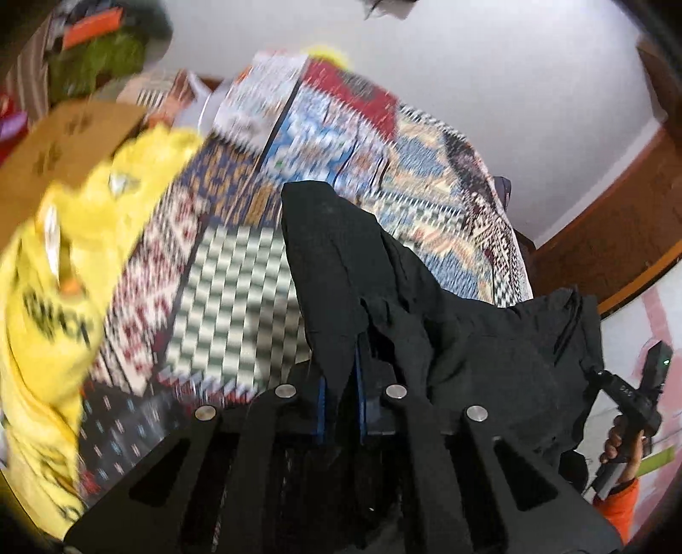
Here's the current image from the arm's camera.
How far away does point x=244, y=367 sit from the point where this was shot? Answer in a sentence.
=> From where the picture was taken, point x=244, y=367 is about 21.3 cm away.
In this picture, how far from the camera is point x=203, y=265? Tell me briefly.
=> Looking through the camera, point x=203, y=265 is about 25.8 cm away.
does the camera sit more than 3 cm from point x=248, y=467
=> yes
Estimate how far from the lens point x=524, y=98 is. Tell me briefly.
=> The photo places point x=524, y=98 at a depth of 90.1 cm.
20 cm — is point x=384, y=225 closer than that to the camera?
=> no
Taking 55 cm as the threshold, is point x=272, y=139 beyond it from the camera?
=> no
Camera-to-point x=478, y=263 range? Answer in a sentence.
=> The estimated depth of point x=478, y=263 from the camera is 36.5 cm.
